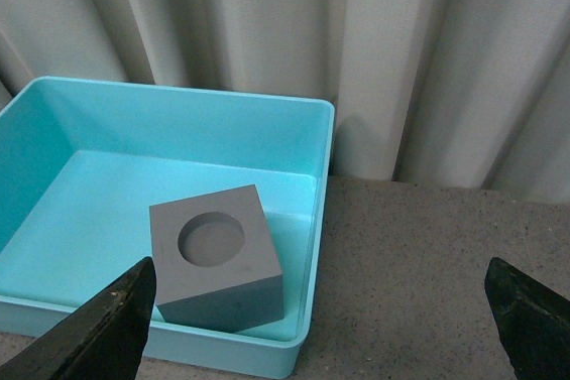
Quick sanity check: is the blue box at (61, 178) closer than 23 cm to the end effector tips? (yes/no) -> No
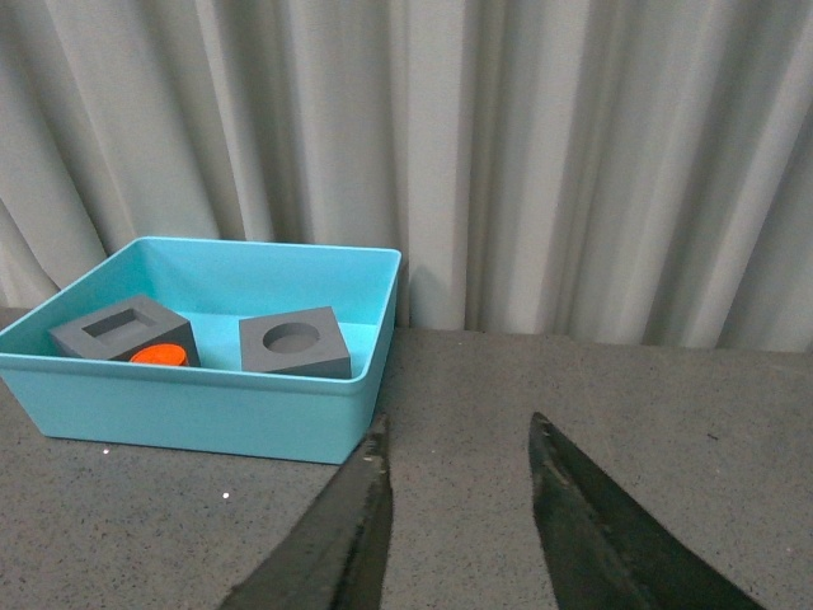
Quick sanity check: is the blue box at (216, 407) closer than 62 cm to the end effector tips? (yes/no) -> Yes
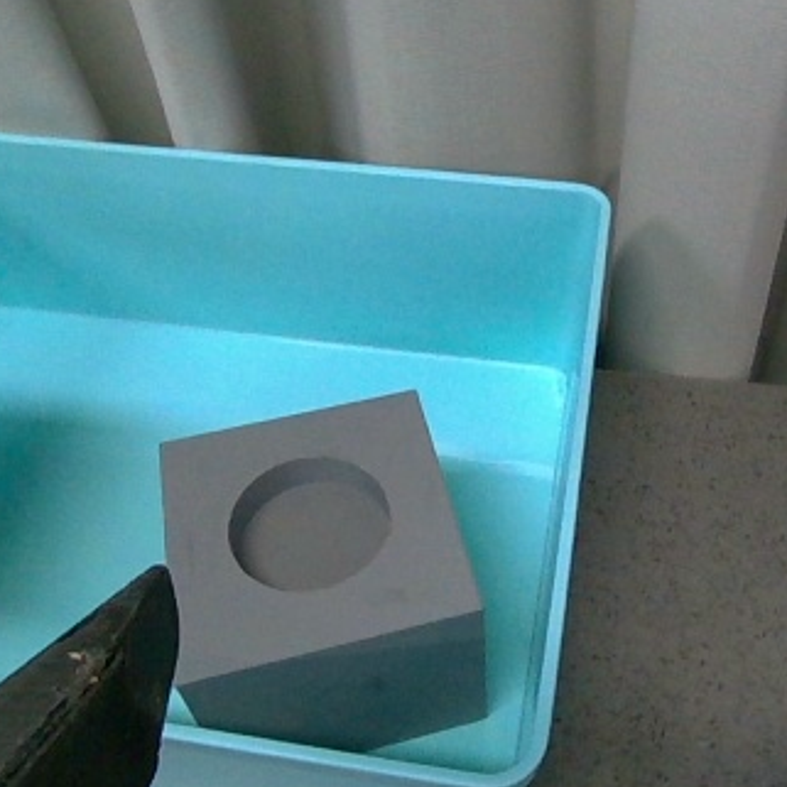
Quick sanity check: is the blue box at (111, 302) closer than 100 cm to the end effector tips? (yes/no) -> Yes
